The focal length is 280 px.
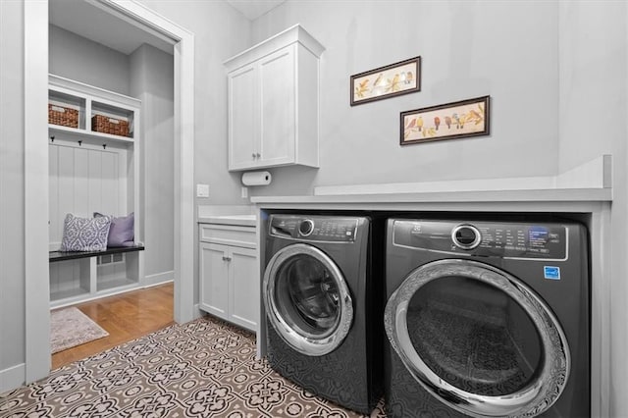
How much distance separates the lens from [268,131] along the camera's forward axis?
2.31 meters

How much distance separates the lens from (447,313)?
1.02 metres

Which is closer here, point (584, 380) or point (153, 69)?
point (584, 380)

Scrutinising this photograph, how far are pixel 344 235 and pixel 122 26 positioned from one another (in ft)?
11.4

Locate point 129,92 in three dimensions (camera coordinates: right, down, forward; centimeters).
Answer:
(-235, -148, 353)

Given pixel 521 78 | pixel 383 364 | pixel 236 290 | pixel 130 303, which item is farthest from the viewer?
pixel 130 303

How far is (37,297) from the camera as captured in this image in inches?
58.7

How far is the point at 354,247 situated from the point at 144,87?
3.47 metres

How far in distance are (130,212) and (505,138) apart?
12.6 feet

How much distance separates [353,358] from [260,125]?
6.20 ft

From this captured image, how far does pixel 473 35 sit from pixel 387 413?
2096 millimetres

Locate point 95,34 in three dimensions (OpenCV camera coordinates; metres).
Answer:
(-2.46, -1.96, 3.12)

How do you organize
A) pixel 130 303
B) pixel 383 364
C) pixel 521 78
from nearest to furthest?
pixel 383 364, pixel 521 78, pixel 130 303

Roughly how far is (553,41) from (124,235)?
401cm

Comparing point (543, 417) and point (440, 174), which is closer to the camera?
point (543, 417)

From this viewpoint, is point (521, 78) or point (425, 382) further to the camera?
point (521, 78)

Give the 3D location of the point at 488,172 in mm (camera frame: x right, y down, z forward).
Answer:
(1047, -221, 1668)

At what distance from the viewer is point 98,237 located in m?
2.88

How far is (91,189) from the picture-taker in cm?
315

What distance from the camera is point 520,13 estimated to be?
156 cm

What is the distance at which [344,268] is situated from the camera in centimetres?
122

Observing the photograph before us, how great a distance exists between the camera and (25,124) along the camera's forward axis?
1446 mm

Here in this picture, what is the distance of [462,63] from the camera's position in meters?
1.73
